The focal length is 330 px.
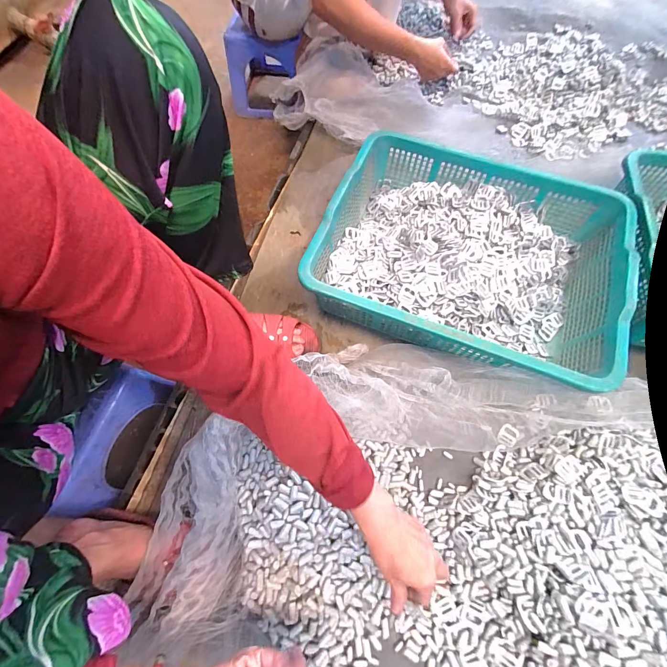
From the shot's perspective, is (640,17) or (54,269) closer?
(54,269)

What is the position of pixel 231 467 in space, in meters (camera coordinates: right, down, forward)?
(-0.131, 0.172, 0.428)

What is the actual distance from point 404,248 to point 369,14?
0.557m

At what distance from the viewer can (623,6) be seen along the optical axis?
3.449 feet

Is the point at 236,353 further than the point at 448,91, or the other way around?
the point at 448,91

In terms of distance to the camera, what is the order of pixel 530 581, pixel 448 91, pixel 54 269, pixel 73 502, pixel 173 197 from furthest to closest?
pixel 448 91, pixel 73 502, pixel 530 581, pixel 173 197, pixel 54 269

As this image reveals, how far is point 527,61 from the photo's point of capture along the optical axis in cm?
95.3

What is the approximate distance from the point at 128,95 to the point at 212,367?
0.216 m

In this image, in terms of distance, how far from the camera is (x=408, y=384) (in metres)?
0.465

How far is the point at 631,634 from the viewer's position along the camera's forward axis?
348mm

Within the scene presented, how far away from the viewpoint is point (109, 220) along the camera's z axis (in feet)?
0.516

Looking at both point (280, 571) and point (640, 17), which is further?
point (640, 17)

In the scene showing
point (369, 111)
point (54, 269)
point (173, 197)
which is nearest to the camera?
point (54, 269)

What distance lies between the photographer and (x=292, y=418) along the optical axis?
1.009ft

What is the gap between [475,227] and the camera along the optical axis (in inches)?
23.65

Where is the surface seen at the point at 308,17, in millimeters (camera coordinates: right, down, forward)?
(-60, -757, 797)

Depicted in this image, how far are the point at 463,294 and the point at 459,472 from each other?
279mm

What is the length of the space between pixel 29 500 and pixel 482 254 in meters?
0.666

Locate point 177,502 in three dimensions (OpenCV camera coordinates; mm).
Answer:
(-193, 210, 412)

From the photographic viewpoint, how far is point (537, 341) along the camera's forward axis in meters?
0.593

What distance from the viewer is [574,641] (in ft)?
1.186

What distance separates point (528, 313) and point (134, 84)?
0.612m

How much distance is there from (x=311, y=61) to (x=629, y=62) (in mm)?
994
